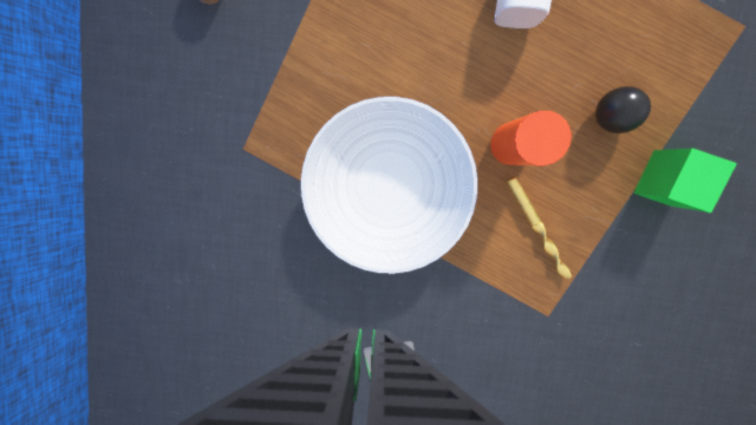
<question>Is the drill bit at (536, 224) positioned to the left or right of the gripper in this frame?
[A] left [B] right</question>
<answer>B</answer>
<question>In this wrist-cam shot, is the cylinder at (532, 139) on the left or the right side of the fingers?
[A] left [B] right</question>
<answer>B</answer>
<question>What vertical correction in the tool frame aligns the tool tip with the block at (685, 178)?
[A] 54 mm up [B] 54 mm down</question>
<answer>A</answer>
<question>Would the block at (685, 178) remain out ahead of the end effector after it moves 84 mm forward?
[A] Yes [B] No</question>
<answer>A</answer>
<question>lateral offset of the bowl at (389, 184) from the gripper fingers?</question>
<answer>9 mm right</answer>
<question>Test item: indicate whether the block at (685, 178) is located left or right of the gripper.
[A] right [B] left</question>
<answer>A</answer>
